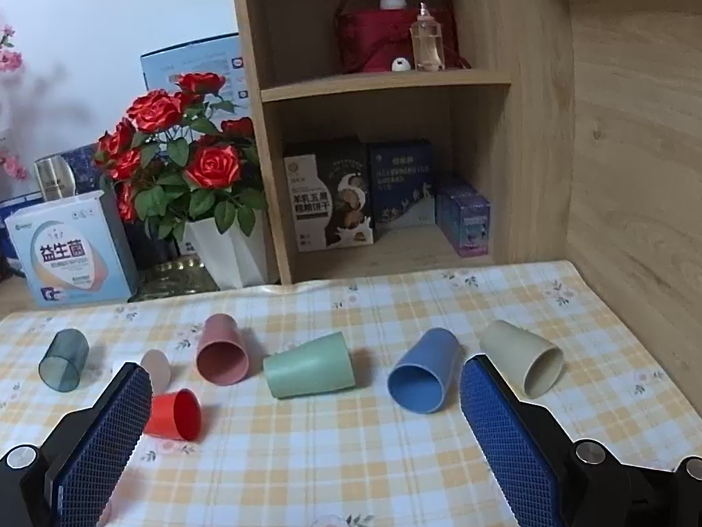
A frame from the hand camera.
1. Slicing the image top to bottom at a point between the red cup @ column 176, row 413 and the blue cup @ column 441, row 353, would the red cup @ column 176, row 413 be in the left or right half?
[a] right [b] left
[b]
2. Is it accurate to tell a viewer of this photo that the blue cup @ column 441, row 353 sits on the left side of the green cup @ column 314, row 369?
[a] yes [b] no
[b]
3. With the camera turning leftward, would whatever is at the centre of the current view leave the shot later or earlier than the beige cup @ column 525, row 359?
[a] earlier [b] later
[b]
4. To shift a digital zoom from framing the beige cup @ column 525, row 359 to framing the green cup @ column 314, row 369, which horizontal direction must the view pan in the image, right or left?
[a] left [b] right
[a]
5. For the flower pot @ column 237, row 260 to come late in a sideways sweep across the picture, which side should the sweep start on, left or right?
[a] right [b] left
[a]
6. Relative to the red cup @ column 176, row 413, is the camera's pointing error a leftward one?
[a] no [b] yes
[a]
